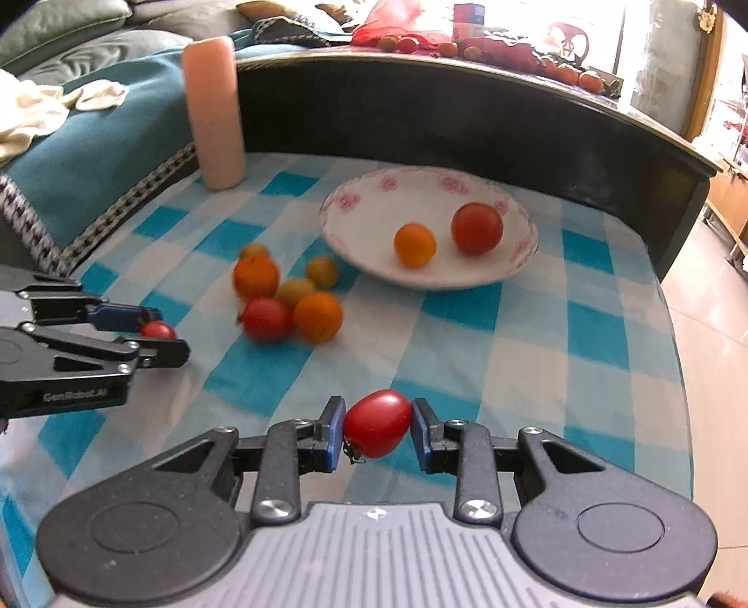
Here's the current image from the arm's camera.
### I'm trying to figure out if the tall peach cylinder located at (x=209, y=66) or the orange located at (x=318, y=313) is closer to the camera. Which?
That's the orange.

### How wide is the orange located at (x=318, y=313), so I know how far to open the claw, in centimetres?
I'd put it at 3.2 centimetres.

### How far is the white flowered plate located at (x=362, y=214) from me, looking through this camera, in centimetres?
The white flowered plate located at (x=362, y=214) sits about 31.3 centimetres away.

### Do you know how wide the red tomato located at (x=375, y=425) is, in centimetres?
Close to 2.9 centimetres.

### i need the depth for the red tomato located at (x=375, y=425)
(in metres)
Somewhere near 0.130 metres.

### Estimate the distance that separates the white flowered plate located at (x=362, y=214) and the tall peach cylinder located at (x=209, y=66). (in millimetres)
Estimated: 237 millimetres.

